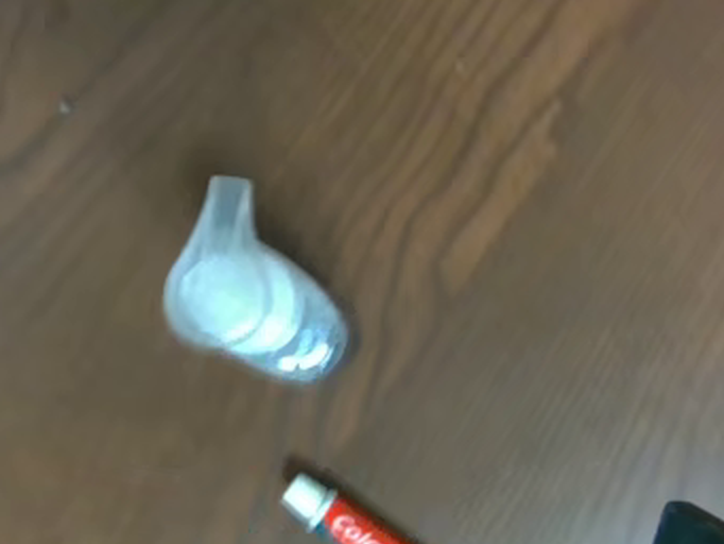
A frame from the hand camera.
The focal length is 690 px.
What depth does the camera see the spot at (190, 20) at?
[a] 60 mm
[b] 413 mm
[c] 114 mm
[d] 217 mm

[b] 413 mm

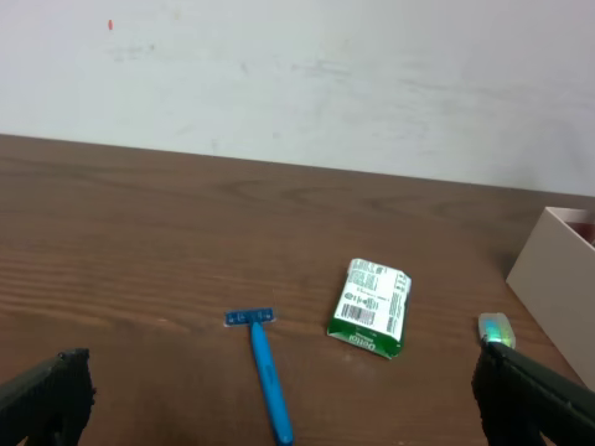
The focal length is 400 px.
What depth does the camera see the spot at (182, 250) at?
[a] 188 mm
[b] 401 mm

[b] 401 mm

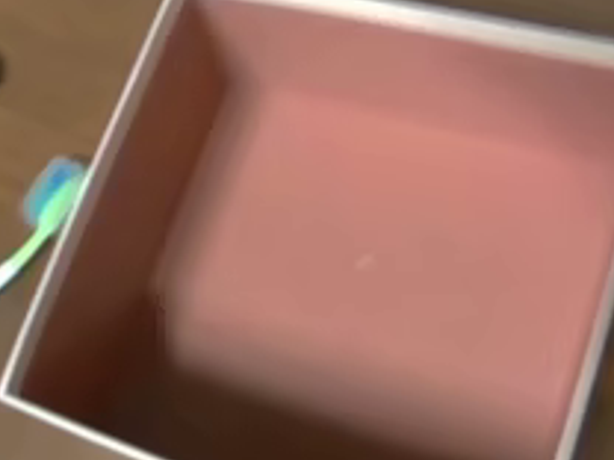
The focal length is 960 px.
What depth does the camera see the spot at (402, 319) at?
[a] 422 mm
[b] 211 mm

[a] 422 mm

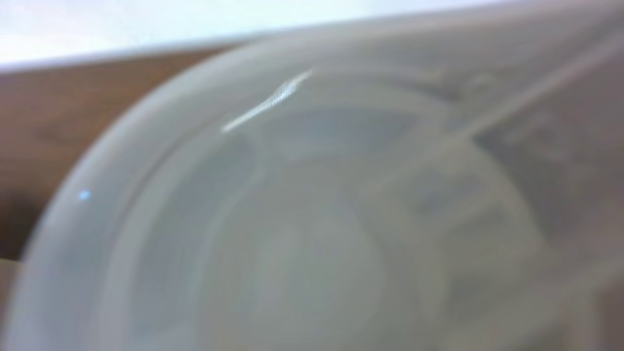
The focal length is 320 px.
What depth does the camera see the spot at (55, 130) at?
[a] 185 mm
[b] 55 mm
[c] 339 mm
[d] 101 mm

[c] 339 mm

